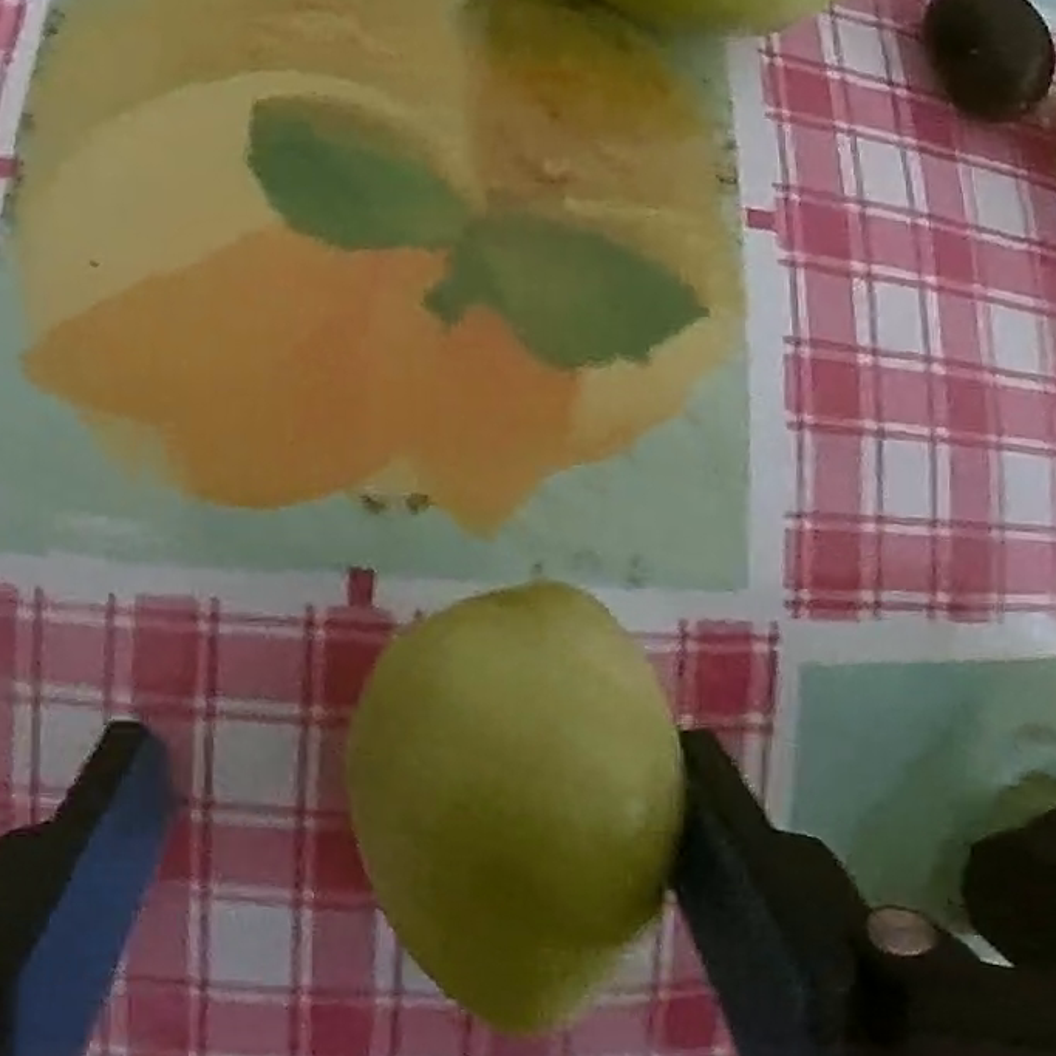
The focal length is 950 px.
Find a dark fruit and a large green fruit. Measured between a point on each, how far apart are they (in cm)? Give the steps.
Dark fruit: pixel (991, 47), depth ≈ 12.6 cm
Large green fruit: pixel (510, 772), depth ≈ 8.9 cm
Difference in the image plane ≈ 13.7 cm
Depth difference = 12.6 − 8.9 = 3.7 cm
Total distance = √(difference in the image plane² + depth difference²) = √(13.7² + 3.7²) = 14.2 cm
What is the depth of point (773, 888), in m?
0.080
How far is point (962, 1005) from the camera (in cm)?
6.1
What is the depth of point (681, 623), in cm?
12.6
